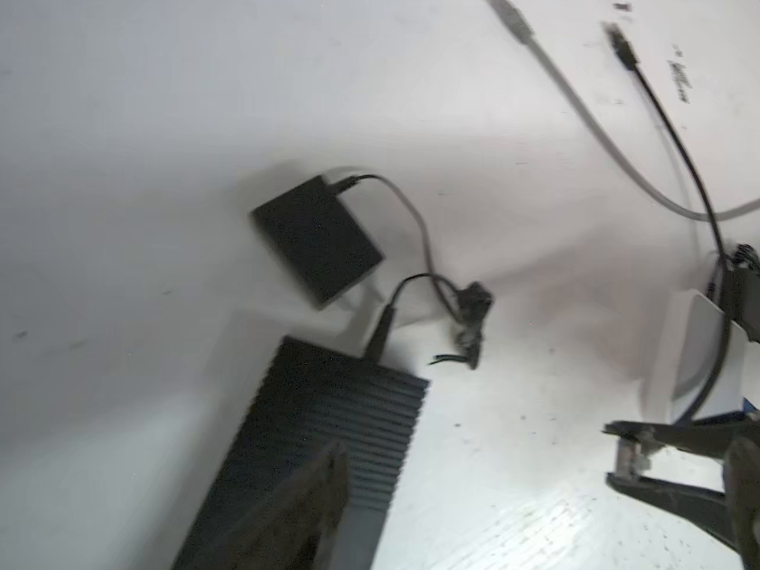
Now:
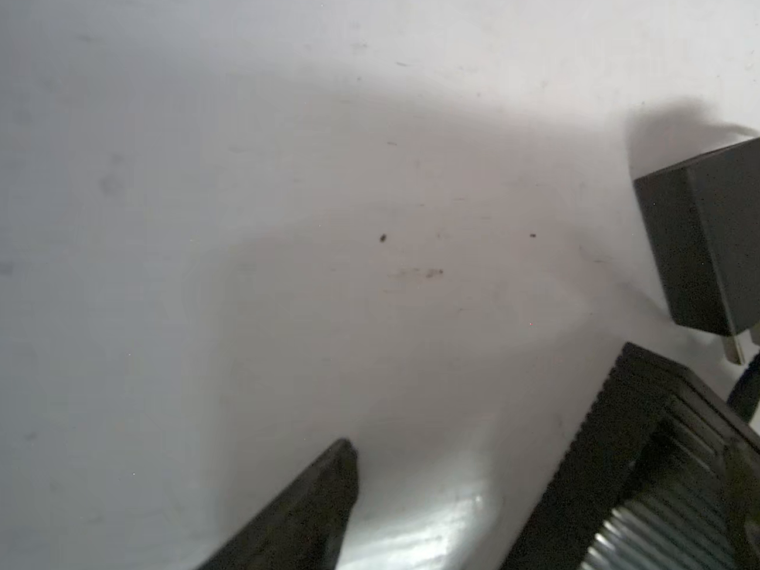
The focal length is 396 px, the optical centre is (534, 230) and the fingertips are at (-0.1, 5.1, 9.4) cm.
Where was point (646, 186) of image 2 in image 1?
[256, 217]
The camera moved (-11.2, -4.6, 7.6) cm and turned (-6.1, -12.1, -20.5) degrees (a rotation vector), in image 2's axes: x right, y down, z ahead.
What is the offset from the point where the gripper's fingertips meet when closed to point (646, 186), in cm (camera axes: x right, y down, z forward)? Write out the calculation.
Same point in image 1: (256, 217)
Lens distortion: small
Corrected for the turn = (256, 217) rotated by (6.1, 12.1, 20.5) degrees = (387, 105)
Parallax in x = 387 − 646 = -259 px
Pixels from centre = 387 − 534 = -147 px
Depth = (focal length × move right − pixels from centre × move ahead) / parallax = (396 × (-11.2) − (-147) × 7.6) / (-259) = (-4435.2 − (-1117.2)) / (-259) = -3318 / (-259) = 12.8 cm
Right of the camera = (x − centre x) × depth / focal length = (646 − 534) × 12.8 / 396 = 3.6 cm
Down from the camera = (y − centre y) × depth / focal length = (186 − 230) × 12.8 / 396 = -1.4 cm
From the fingertips = (right, down, depth) − fingertips = (3.6, -1.4, 12.8) − (-0.1, 5.1, 9.4) = (3.7, -6.5, 3.4) cm
Between the fingers? no
